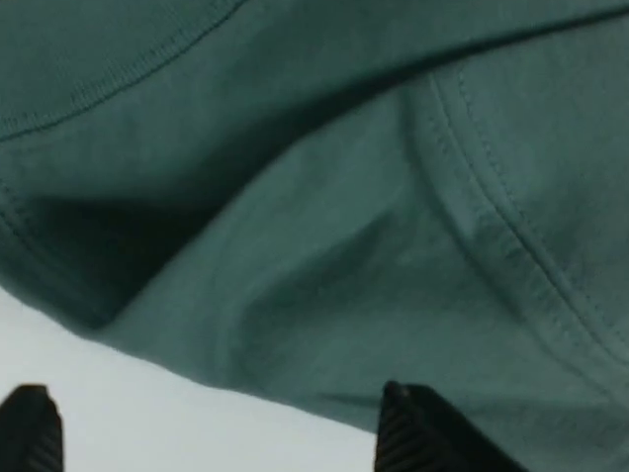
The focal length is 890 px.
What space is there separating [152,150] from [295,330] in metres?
0.044

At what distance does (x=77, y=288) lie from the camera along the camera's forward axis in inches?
6.87

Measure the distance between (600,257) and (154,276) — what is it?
8.2cm

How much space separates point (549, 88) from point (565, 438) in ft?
0.239

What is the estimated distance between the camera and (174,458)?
0.635 feet

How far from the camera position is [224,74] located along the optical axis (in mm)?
158

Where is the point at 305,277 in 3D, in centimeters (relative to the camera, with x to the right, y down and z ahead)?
(-0.2, 0.8, 17.2)

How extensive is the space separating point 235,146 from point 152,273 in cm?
3.0

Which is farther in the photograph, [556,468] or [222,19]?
[556,468]

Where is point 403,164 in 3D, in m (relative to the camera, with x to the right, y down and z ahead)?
(0.016, -0.013, 0.164)

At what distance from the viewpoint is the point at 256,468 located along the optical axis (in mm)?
194

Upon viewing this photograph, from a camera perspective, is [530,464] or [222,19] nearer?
[222,19]

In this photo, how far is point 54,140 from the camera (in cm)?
16.2

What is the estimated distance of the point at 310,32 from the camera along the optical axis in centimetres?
15.7

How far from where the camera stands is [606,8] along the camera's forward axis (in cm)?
15.7

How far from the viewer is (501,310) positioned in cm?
17.4

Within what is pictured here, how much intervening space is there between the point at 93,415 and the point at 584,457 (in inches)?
4.01

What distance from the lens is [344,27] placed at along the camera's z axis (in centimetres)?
15.7

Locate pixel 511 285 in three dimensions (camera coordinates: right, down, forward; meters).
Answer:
(0.036, 0.009, 0.170)

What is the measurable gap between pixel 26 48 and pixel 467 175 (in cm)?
8.2
